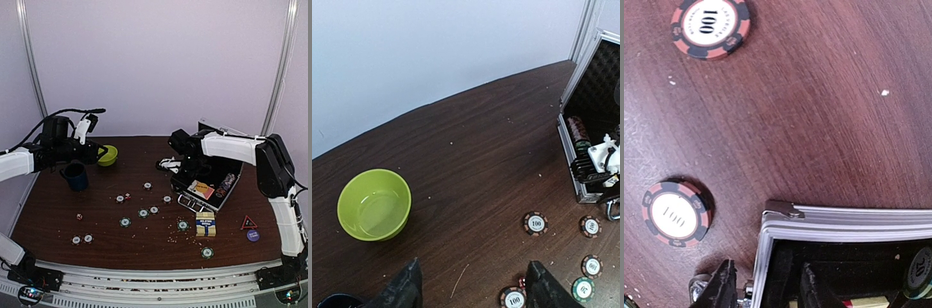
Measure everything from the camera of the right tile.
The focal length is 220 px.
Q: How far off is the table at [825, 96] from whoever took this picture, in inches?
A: 4.1 inches
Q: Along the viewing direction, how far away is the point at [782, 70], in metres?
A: 0.102 metres
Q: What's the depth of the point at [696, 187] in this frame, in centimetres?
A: 10.8 centimetres
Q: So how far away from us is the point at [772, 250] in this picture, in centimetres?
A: 8.5 centimetres
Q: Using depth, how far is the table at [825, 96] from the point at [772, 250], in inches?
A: 3.0 inches
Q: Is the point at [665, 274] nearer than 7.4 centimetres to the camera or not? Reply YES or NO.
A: NO
